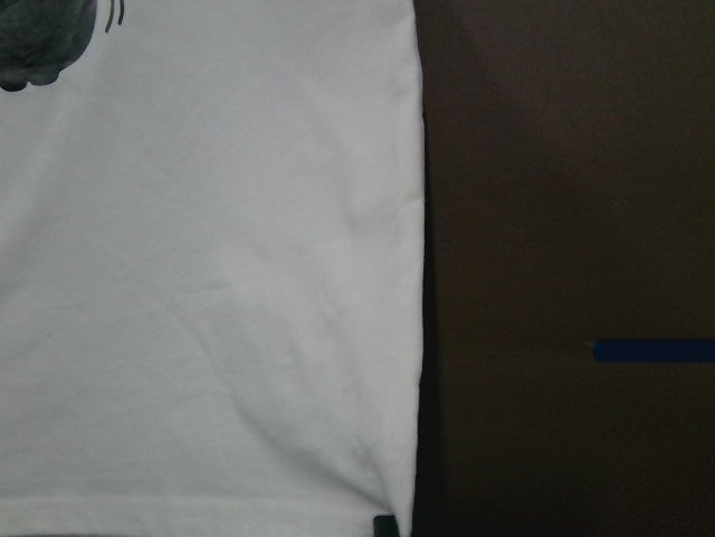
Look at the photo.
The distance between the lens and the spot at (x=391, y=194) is 243 millimeters.
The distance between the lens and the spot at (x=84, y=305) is 277 millimeters.
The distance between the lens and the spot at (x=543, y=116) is 220 millimeters.
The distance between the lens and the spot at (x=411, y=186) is 241 millimeters.
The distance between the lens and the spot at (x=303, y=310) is 240 millimeters.
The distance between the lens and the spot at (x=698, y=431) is 208 millimeters.
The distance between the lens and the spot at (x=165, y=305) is 267 millimeters.
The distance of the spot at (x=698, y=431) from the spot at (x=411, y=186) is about 157 millimeters.
